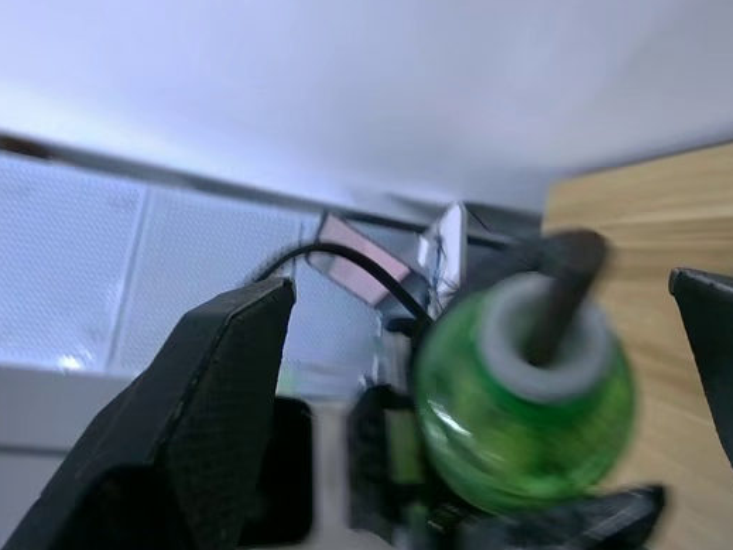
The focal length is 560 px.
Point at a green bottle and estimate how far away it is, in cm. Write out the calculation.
Pixel: (519, 433)
Opposite edges: (497, 286), (551, 502)
Span in pixels = √((551 - 497)² + (502 - 286)²) = 223 px
Real span ≈ 3.9 cm
Depth = focal length × real span / span in pixels = 560 × 3.9 / 223 = 9.8 cm
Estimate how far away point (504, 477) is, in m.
0.10
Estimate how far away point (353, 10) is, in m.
0.38
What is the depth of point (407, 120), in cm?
60.9
